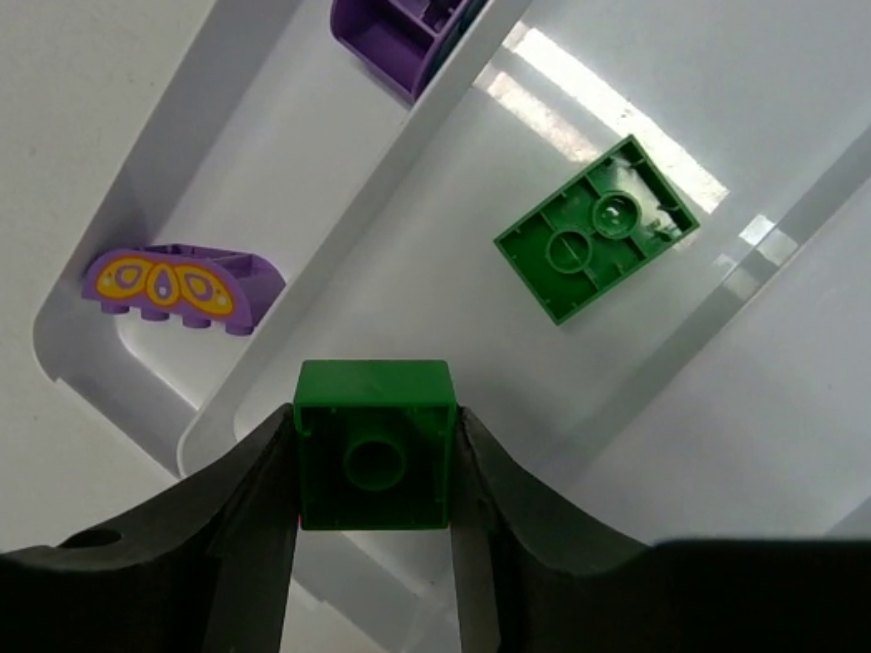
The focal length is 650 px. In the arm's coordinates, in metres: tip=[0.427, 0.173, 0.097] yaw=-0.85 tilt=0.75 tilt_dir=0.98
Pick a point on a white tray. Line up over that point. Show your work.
White tray: pixel (767, 68)
Spot straight below the gripper: (377, 419)
Offset right in the picture ≈ 0.094 m
Offset up in the picture ≈ 0.090 m
Picture right, in the arm's axes = (cos(yaw), sin(yaw)) = (cos(-0.85), sin(-0.85)) = (0.660, -0.751)
Picture up, in the arm's axes = (-sin(yaw), cos(yaw)) = (0.751, 0.660)
Move = offset right × picture right + offset up × picture up = 0.094 × (0.660, -0.751) + 0.090 × (0.751, 0.660) = (0.130, -0.011) m
New position = tip + move = (0.427, 0.173) + (0.130, -0.011) = (0.557, 0.162) m
Length of the move = √(0.130² + (-0.011)²) = 0.130 m
Lined up to begin with (within 0.02 m)? 0.130 ≥ 0.02, so no
